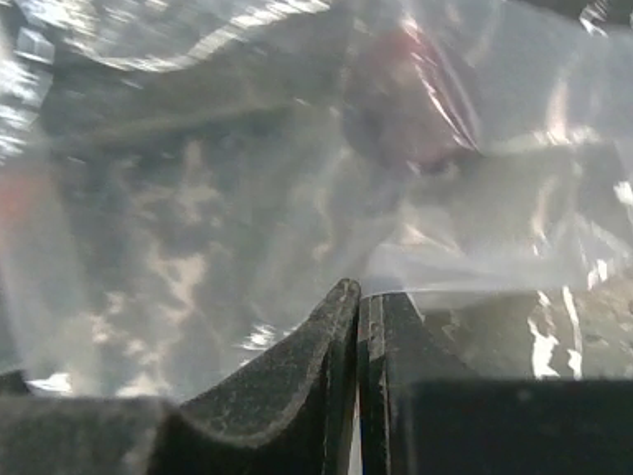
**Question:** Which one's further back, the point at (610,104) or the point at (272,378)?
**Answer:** point at (610,104)

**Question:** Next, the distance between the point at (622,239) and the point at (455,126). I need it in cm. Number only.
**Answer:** 8

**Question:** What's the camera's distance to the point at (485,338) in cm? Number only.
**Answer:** 25

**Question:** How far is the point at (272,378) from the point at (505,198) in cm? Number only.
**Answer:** 19

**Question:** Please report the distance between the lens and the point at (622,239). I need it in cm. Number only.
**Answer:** 25

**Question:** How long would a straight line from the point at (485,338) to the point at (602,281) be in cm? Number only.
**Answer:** 5

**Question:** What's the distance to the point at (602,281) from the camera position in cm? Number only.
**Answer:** 25

